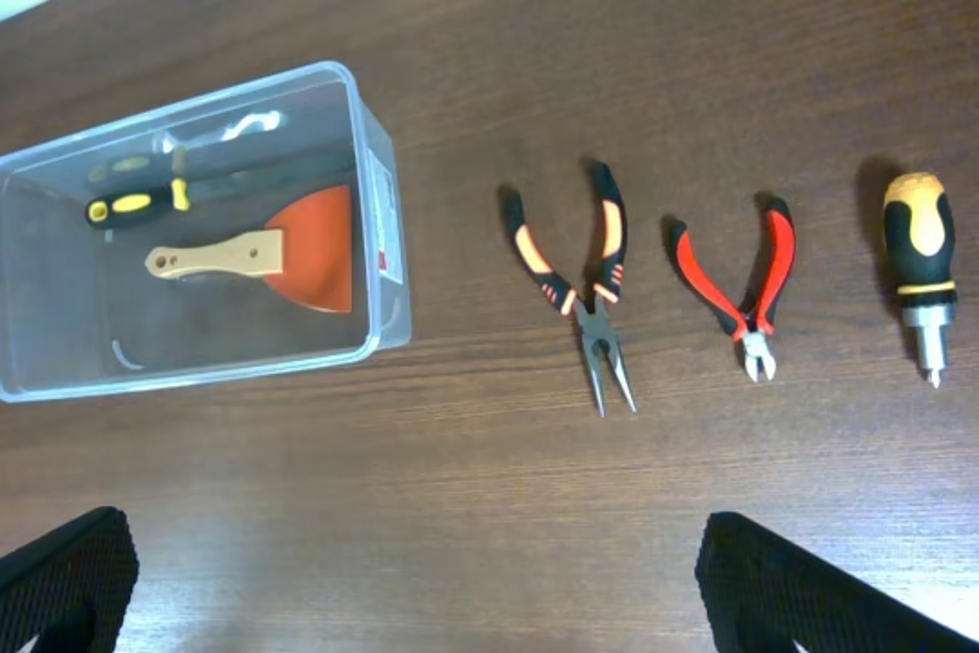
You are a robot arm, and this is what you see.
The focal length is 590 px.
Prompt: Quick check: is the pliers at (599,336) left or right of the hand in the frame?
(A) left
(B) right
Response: (B)

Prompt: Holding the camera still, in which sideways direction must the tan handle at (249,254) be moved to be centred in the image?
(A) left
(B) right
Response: (B)

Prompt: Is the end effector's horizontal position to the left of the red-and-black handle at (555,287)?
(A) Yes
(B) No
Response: (A)

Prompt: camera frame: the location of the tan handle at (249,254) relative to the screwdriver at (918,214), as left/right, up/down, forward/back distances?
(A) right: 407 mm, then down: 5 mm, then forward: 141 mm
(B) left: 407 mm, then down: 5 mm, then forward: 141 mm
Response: (B)

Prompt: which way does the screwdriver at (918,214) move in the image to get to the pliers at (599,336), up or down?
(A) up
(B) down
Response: (B)

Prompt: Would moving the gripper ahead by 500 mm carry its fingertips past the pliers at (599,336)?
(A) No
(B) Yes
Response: (B)

